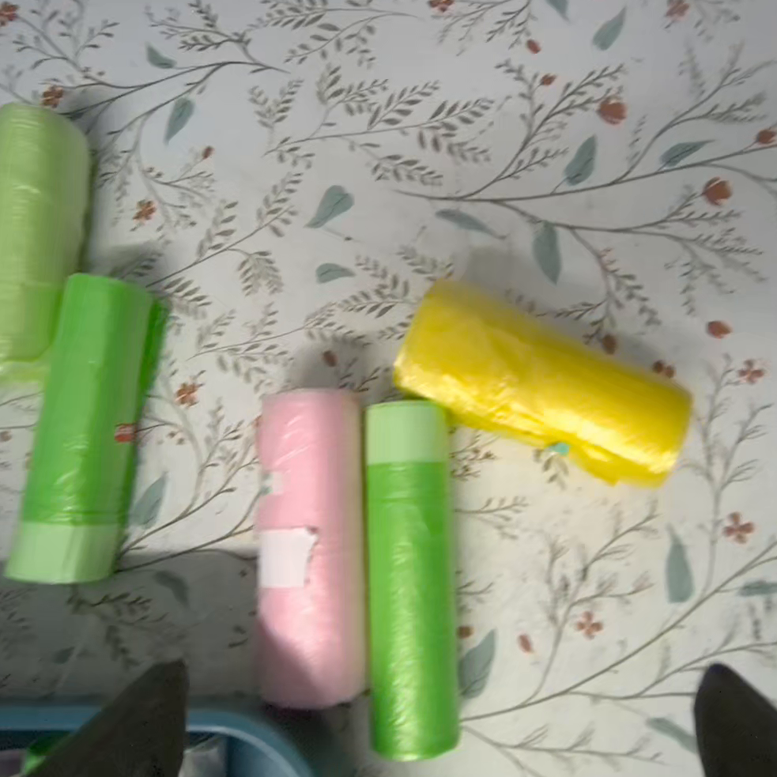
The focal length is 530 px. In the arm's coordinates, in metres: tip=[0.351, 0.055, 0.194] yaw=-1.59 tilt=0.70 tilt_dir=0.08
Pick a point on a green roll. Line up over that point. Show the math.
Green roll: pixel (413, 594)
Going straight down, the gripper lands at: (476, 586)
Offset right in the picture ≈ -0.027 m
Offset up in the picture ≈ -0.001 m
Picture right, in the arm's axes = (cos(yaw), sin(yaw)) = (cos(-1.59), sin(-1.59)) = (-0.019, -1.000)
Picture up, in the arm's axes = (-sin(yaw), cos(yaw)) = (1.000, -0.019)
Move = offset right × picture right + offset up × picture up = -0.027 × (-0.019, -1.000) + (-0.001) × (1.000, -0.019) = (0.000, 0.027) m
New position = tip + move = (0.351, 0.055) + (0.000, 0.027) = (0.351, 0.082) m
Distance to move = √(0.000² + 0.027²) = 0.027 m
Lined up before the move (within 0.02 m)? 0.027 ≥ 0.02, so no
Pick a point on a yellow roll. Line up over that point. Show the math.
Yellow roll: pixel (523, 383)
Going straight down, the gripper lands at: (476, 586)
Offset right in the picture ≈ 0.022 m
Offset up in the picture ≈ 0.087 m
Picture right, in the arm's axes = (cos(yaw), sin(yaw)) = (cos(-1.59), sin(-1.59)) = (-0.019, -1.000)
Picture up, in the arm's axes = (-sin(yaw), cos(yaw)) = (1.000, -0.019)
Move = offset right × picture right + offset up × picture up = 0.022 × (-0.019, -1.000) + 0.087 × (1.000, -0.019) = (0.087, -0.024) m
New position = tip + move = (0.351, 0.055) + (0.087, -0.024) = (0.438, 0.031) m
Distance to move = √(0.087² + (-0.024)²) = 0.090 m
Lined up before the move (within 0.02 m)? 0.090 ≥ 0.02, so no
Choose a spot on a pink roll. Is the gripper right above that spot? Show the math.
Pink roll: pixel (312, 640)
Going straight down, the gripper lands at: (476, 586)
Offset right in the picture ≈ -0.070 m
Offset up in the picture ≈ -0.018 m
Picture right, in the arm's axes = (cos(yaw), sin(yaw)) = (cos(-1.59), sin(-1.59)) = (-0.019, -1.000)
Picture up, in the arm's axes = (-sin(yaw), cos(yaw)) = (1.000, -0.019)
Move = offset right × picture right + offset up × picture up = -0.070 × (-0.019, -1.000) + (-0.018) × (1.000, -0.019) = (-0.017, 0.070) m
New position = tip + move = (0.351, 0.055) + (-0.017, 0.070) = (0.334, 0.125) m
Distance to move = √((-0.017)² + 0.070²) = 0.072 m
Lined up (within 0.02 m)? 0.072 ≥ 0.02, so no
